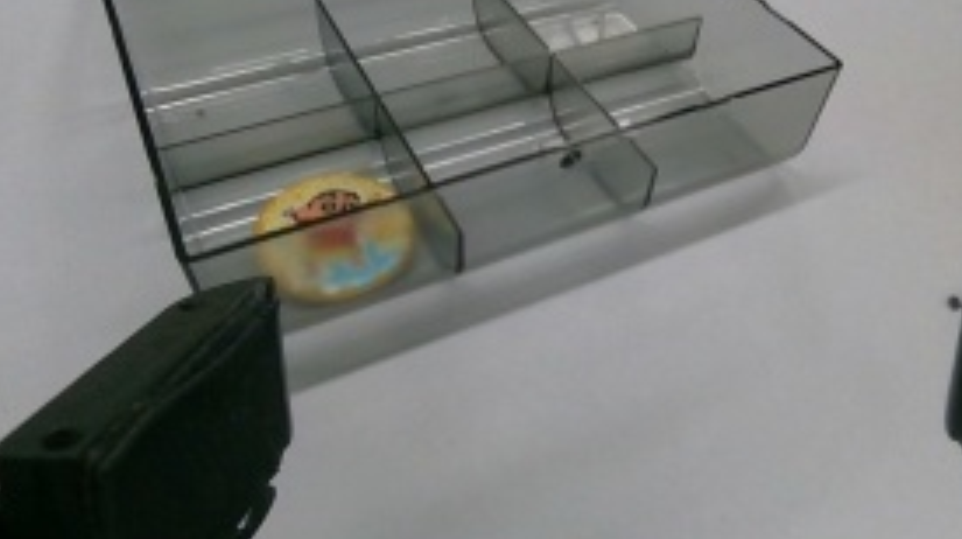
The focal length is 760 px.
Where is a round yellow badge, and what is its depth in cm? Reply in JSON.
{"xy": [330, 260], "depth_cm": 18.2}
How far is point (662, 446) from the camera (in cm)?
18.4
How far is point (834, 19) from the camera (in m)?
0.321
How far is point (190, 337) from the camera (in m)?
0.076
